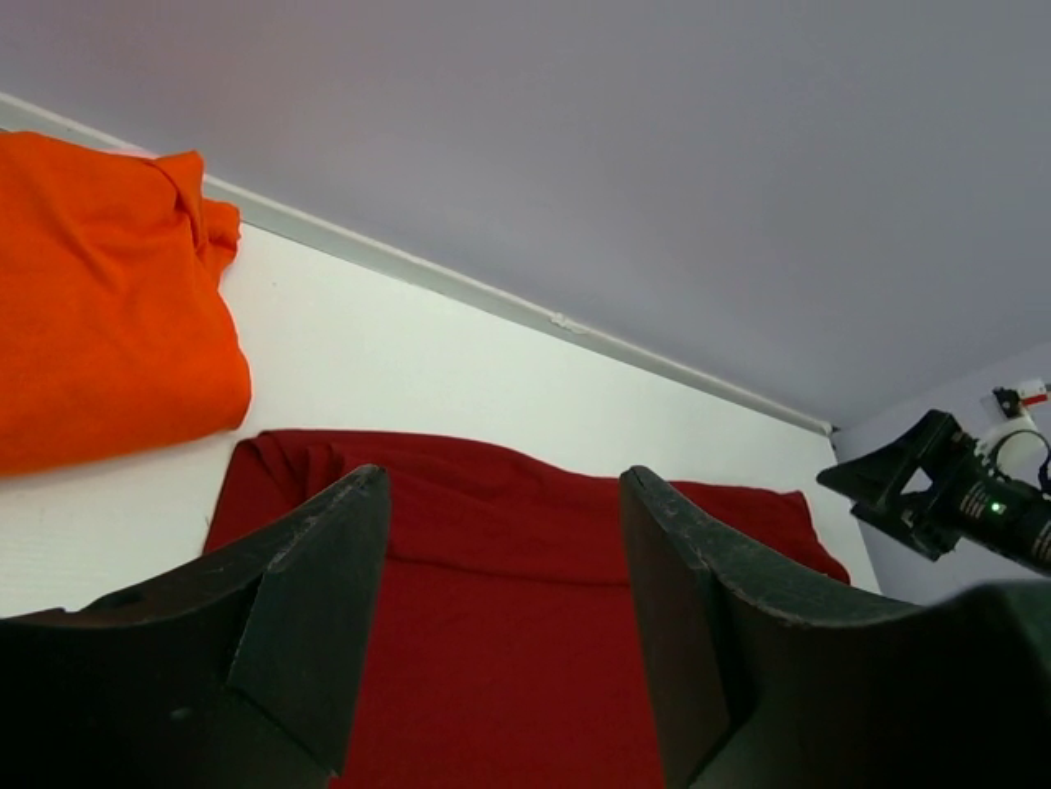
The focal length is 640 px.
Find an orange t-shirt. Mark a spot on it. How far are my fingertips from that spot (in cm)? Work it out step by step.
Where the fingertips would meet: pixel (504, 473), depth ~ 14.9 cm
Orange t-shirt: pixel (99, 296), depth ~ 34.9 cm
Ahead = object depth - fingertip depth = 34.9 - 14.9 = 20.0 cm
Right of the fingertips ~ -23.1 cm
Down from the fingertips ~ -7.5 cm
Straight-line distance = sqrt(ahead**2 + right**2 + down**2) = sqrt(20.0**2 + (-23.1)**2 + (-7.5)**2) = 31.5 cm
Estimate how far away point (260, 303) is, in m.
0.476
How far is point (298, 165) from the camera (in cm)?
51.4
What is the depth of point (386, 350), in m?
0.525
